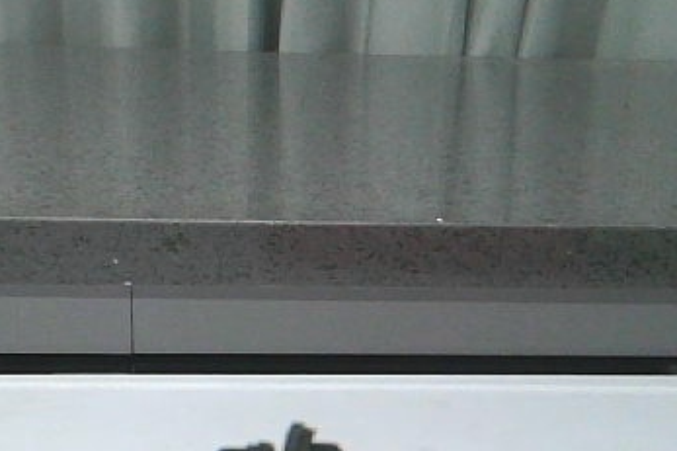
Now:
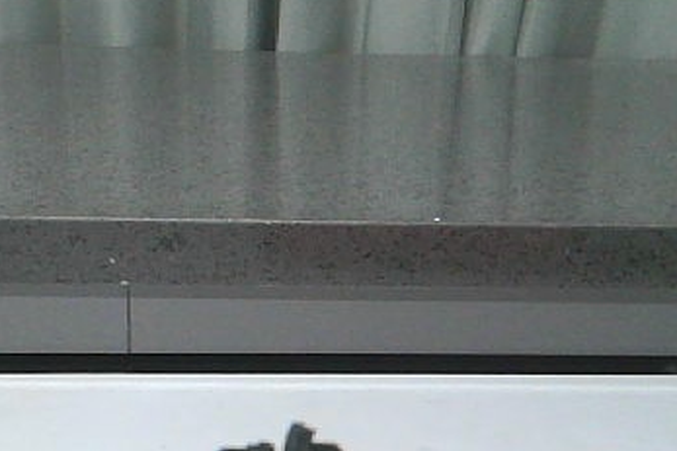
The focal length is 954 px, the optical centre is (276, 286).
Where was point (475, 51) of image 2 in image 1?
[477, 52]
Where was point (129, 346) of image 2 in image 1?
[133, 347]
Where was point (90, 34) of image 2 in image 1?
[93, 35]
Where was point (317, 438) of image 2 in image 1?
[317, 438]
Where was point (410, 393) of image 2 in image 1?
[413, 393]
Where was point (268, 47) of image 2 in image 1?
[270, 48]
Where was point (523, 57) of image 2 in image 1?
[525, 58]
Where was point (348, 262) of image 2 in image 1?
[351, 263]
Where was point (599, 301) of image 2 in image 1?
[602, 301]
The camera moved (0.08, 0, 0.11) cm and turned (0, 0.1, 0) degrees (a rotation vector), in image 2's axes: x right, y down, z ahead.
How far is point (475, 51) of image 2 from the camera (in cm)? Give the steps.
Same point in image 1: (477, 52)
Lens distortion: small
With the camera's turn undone = (477, 52) rotated by (0, -0.1, 0) degrees = (475, 52)
Disparity in y = 52 - 51 = 1 px, too small to triangulate
Depth by eye ~ 119.5 cm
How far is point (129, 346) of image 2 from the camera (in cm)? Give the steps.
Same point in image 1: (133, 347)
Lens distortion: small
With the camera's turn undone = (133, 347) rotated by (0, -0.1, 0) degrees = (131, 347)
Disparity in x = 131 - 129 = 2 px, too small to triangulate
Depth by eye ~ 57.7 cm
